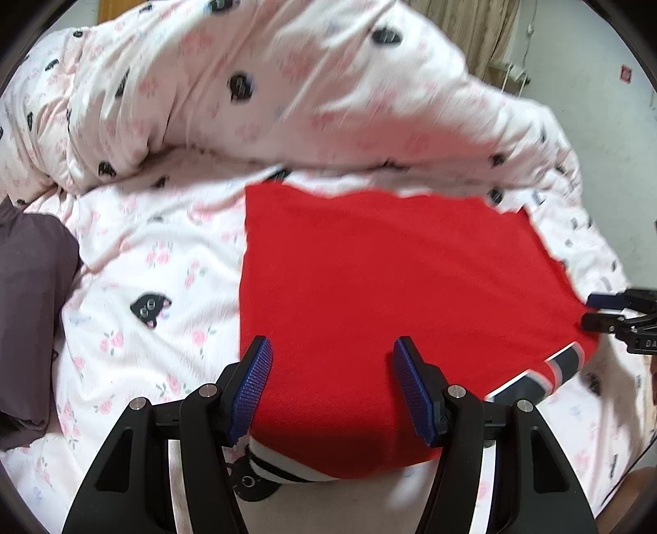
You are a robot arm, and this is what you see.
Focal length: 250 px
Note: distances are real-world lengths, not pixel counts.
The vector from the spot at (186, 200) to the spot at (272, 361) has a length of 8 inches.
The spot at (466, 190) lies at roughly 11 inches from the camera.
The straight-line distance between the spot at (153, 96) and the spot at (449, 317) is 12 inches.
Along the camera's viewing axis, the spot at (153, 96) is 5 inches out.
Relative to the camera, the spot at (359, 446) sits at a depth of 4 inches.
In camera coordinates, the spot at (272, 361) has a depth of 5 inches.
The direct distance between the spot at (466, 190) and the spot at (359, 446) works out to 12 inches.
